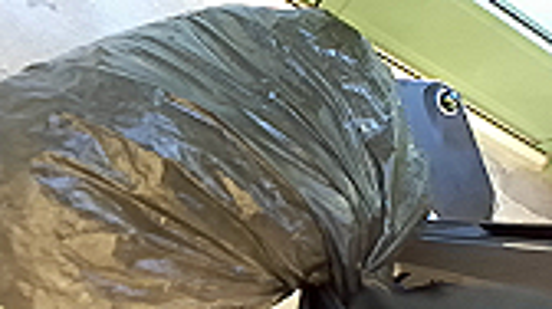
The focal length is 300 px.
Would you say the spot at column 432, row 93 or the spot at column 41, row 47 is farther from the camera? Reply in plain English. Of the spot at column 432, row 93 and the spot at column 41, row 47, the more distant from the viewpoint is the spot at column 41, row 47.
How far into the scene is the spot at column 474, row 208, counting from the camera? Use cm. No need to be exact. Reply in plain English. The spot at column 474, row 208 sits 56 centimetres from the camera.
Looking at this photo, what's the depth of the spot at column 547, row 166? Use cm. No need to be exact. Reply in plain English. The depth of the spot at column 547, row 166 is 103 centimetres.
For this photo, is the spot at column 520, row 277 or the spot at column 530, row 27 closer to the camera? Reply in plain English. Comparing the spot at column 520, row 277 with the spot at column 530, row 27, the nearer to the camera is the spot at column 520, row 277.
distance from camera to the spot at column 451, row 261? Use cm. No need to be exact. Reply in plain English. The estimated depth of the spot at column 451, row 261 from the camera is 23 centimetres.
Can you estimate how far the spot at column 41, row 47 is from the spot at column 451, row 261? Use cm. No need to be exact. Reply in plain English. A straight line from the spot at column 451, row 261 to the spot at column 41, row 47 would be 90 centimetres long.
